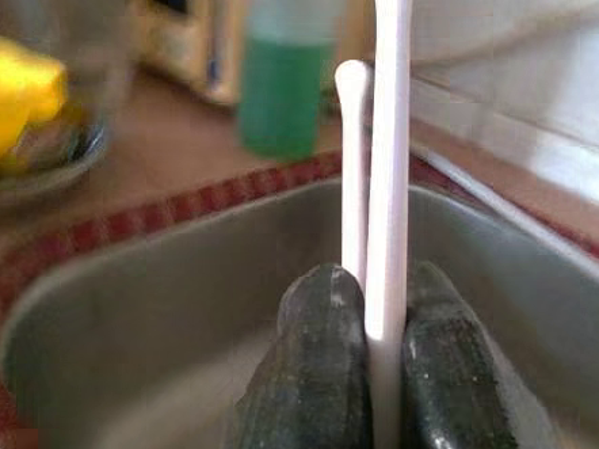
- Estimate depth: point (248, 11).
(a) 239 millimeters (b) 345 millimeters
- (b) 345 millimeters
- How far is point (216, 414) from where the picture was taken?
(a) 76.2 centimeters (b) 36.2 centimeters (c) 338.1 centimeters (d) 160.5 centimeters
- (b) 36.2 centimeters
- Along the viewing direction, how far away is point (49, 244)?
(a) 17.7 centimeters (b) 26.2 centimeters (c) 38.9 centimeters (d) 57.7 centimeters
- (b) 26.2 centimeters
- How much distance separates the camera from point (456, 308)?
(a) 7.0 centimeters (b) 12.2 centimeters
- (a) 7.0 centimeters
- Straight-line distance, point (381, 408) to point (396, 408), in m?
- 0.002 meters.
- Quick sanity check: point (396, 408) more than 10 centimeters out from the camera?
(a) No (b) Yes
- (a) No
